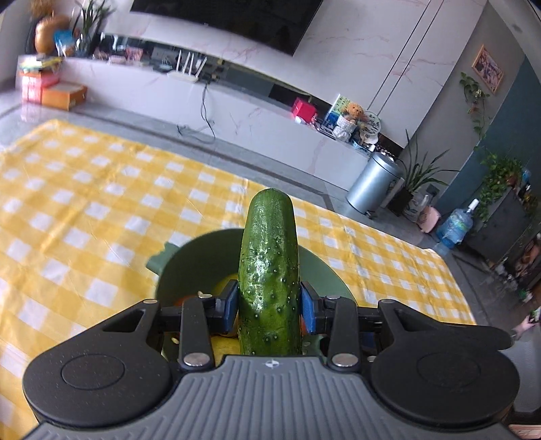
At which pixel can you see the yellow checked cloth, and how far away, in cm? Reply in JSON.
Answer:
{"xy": [84, 210], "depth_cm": 27.1}

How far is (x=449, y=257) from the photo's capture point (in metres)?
2.015

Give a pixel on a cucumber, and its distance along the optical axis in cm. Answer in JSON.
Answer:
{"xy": [269, 270], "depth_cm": 13.4}

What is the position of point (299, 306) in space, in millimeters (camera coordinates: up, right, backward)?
(-43, 15, -132)

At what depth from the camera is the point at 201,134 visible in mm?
1529

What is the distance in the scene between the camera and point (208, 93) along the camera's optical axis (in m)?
1.387

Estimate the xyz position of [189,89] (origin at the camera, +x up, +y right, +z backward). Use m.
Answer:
(0.858, -0.516, -1.355)

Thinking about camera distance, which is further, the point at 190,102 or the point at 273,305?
the point at 190,102

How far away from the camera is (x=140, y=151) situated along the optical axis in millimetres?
421

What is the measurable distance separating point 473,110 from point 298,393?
8.806 ft

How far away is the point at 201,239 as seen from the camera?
227 millimetres

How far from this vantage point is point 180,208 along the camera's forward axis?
1.182 ft

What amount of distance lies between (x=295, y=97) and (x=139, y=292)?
179.8 cm

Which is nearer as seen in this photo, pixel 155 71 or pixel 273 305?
pixel 273 305

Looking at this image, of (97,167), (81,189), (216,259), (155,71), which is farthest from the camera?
(155,71)

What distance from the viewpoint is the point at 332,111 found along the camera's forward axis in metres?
1.713

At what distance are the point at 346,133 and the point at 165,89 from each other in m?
1.298

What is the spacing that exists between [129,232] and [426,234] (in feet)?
7.967

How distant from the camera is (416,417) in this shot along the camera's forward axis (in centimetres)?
3.5
